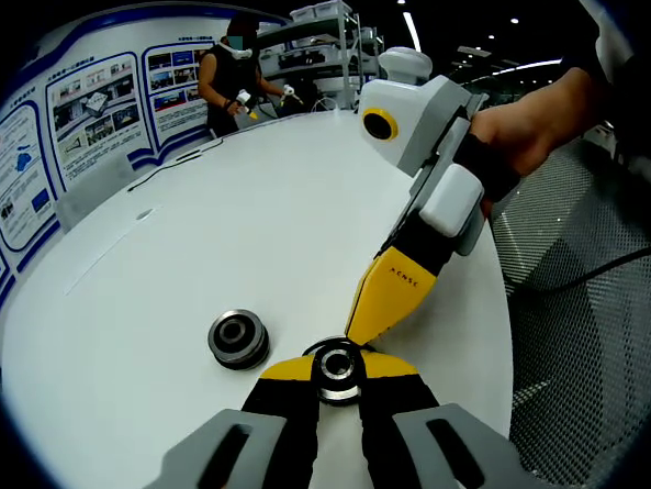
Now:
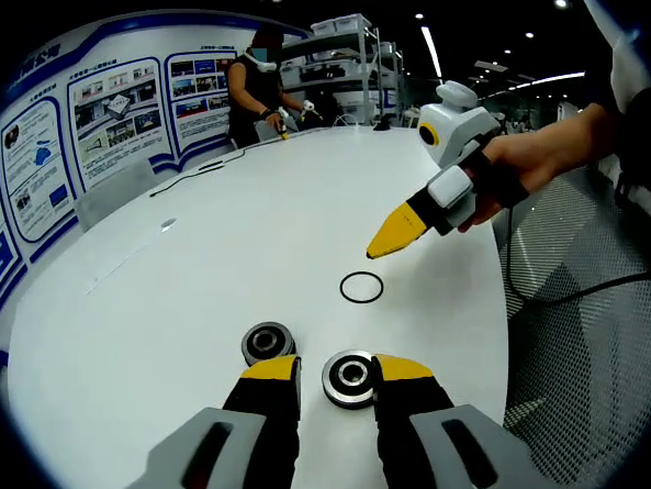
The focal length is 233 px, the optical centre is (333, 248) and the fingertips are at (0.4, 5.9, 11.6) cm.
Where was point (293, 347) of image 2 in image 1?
[265, 338]
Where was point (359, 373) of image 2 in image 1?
[343, 368]
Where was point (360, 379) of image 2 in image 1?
[345, 375]
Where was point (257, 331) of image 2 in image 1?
[225, 320]
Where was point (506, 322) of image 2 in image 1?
[507, 308]
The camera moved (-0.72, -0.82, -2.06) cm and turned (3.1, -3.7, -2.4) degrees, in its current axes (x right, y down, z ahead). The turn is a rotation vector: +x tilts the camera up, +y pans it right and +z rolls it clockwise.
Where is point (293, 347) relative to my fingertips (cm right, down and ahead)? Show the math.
In image 1: (265, 338)
Lens distortion: too large to triangulate
Depth ≈ 16.7 cm
Right of the camera ≈ -3.1 cm
Down from the camera ≈ 7.7 cm
Offset = (right, down, depth) − fingertips = (-3.1, 7.7, 16.7) − (0.4, 5.9, 11.6) = (-3.5, 1.8, 5.1) cm
Between the fingers? no
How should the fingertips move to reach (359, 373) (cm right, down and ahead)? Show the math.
In image 1: (343, 368)
Lens distortion: too large to triangulate
Depth ≈ 13.9 cm
Right of the camera ≈ 1.7 cm
Down from the camera ≈ 8.3 cm
Offset = (right, down, depth) − fingertips = (1.7, 8.3, 13.9) − (0.4, 5.9, 11.6) = (1.3, 2.4, 2.3) cm
Between the fingers? no
